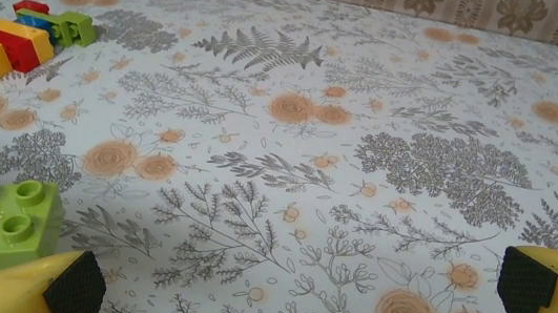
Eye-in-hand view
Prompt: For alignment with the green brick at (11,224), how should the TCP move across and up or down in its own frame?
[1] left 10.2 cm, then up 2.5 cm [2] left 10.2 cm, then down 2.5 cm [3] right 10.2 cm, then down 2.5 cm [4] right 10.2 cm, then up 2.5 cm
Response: [2]

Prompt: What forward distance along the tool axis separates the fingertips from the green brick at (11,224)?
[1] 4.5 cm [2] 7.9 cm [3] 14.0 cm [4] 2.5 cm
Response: [1]

